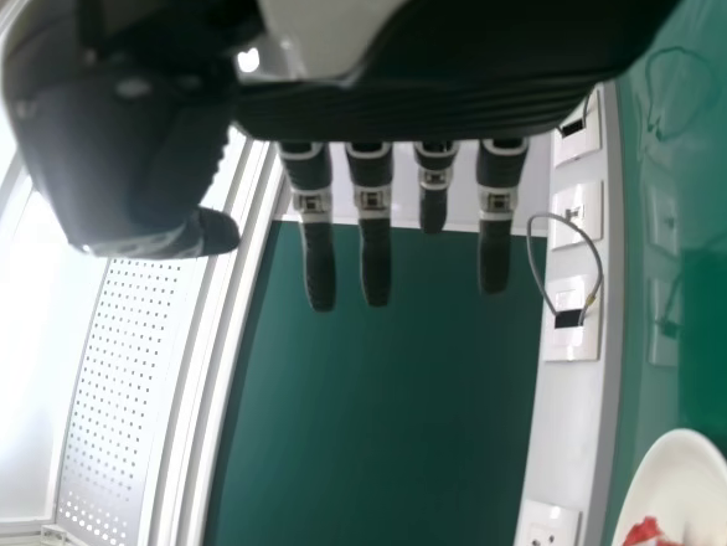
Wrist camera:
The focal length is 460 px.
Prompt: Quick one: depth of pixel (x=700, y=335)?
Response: I'd estimate 27.5cm.

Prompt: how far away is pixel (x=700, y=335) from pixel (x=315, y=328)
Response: Somewhere around 54.7cm.

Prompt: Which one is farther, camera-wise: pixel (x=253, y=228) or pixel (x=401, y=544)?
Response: It would be pixel (x=253, y=228).

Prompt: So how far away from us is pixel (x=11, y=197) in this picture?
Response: About 80.7cm.

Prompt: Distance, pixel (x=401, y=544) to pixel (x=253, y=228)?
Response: Just about 54.2cm.

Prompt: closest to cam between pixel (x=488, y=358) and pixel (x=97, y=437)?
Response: Pixel (x=488, y=358), by the look of it.

